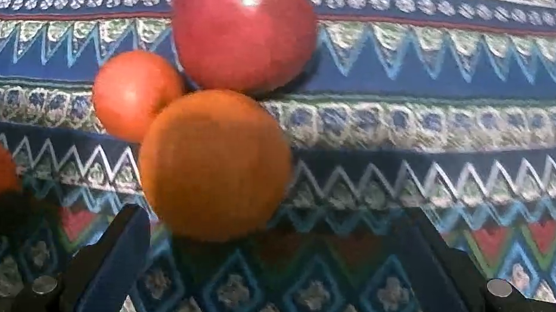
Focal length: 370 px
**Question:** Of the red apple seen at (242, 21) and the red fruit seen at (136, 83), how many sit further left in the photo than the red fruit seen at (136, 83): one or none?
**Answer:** none

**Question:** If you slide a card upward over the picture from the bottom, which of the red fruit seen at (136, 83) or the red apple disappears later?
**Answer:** the red apple

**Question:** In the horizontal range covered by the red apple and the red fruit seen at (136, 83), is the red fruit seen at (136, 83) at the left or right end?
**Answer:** left

